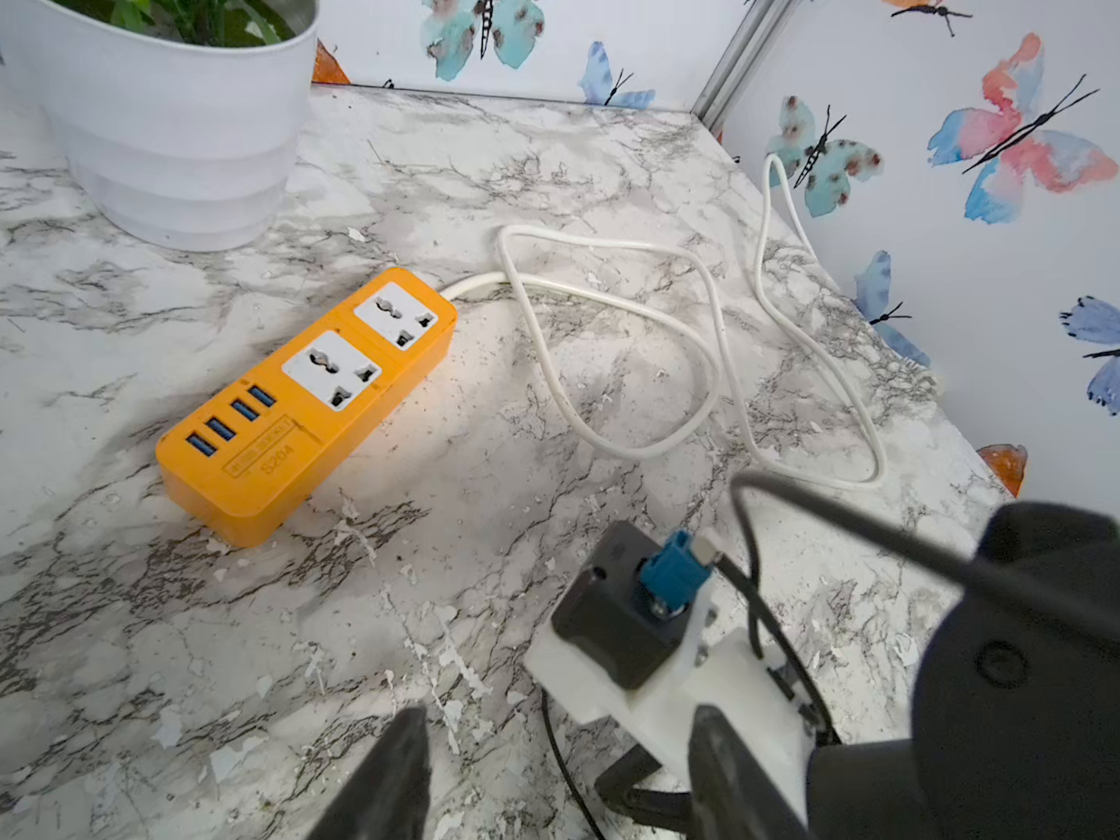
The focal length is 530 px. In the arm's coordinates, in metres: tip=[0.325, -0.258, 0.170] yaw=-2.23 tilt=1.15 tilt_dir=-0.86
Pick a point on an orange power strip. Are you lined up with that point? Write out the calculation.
Orange power strip: pixel (259, 446)
Going straight down, the gripper lands at: (393, 791)
Error right in the image ≈ -0.082 m
Error up in the image ≈ 0.110 m
Image right, in the arm's axes = (cos(yaw), sin(yaw)) = (cos(-2.23), sin(-2.23)) = (-0.612, -0.790)
Image up, in the arm's axes = (-sin(yaw), cos(yaw)) = (0.790, -0.612)
Move = error right × image right + error up × image up = -0.082 × (-0.612, -0.790) + 0.110 × (0.790, -0.612) = (0.137, -0.003) m
Target = tip + move = (0.325, -0.258) + (0.137, -0.003) = (0.462, -0.261) m
Distance to move = √(0.137² + (-0.003)²) = 0.137 m
Lined up (within 0.02 m)? 0.137 ≥ 0.02, so no
